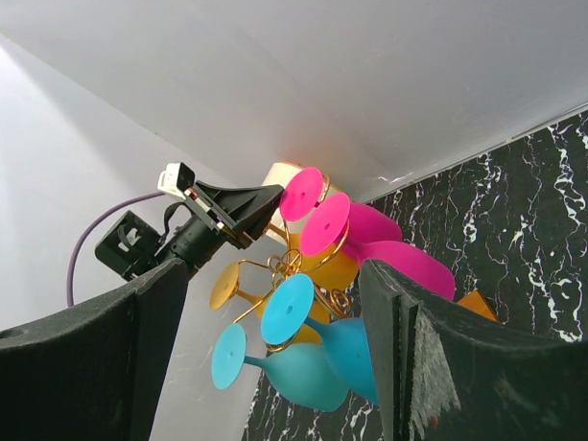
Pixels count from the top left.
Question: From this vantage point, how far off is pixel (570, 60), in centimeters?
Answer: I'd say 59.7 centimeters.

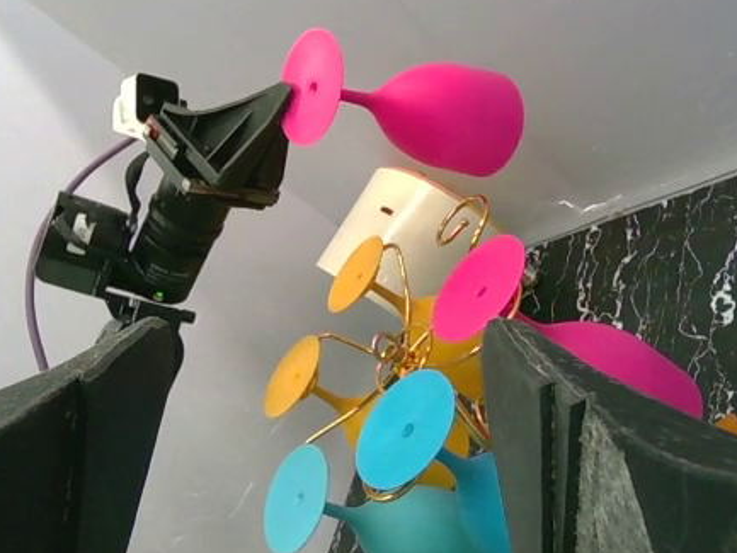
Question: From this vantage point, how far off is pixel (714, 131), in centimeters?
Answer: I'd say 76.3 centimeters.

